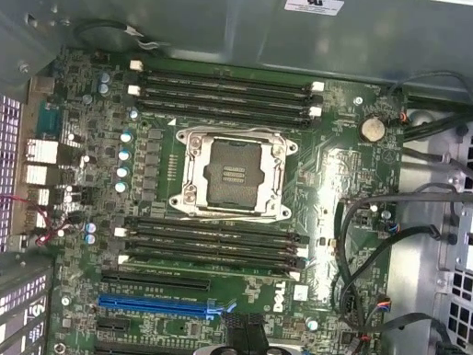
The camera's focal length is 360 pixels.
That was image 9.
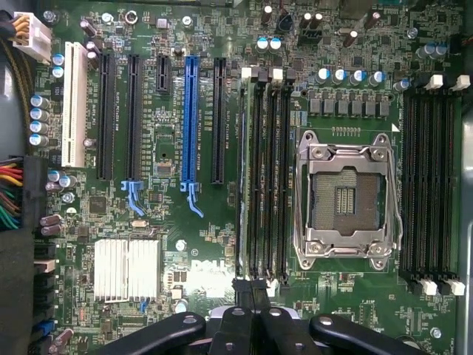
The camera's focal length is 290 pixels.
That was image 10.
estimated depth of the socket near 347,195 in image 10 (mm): 220
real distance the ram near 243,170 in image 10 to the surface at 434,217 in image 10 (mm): 152
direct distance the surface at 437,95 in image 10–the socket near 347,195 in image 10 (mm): 102
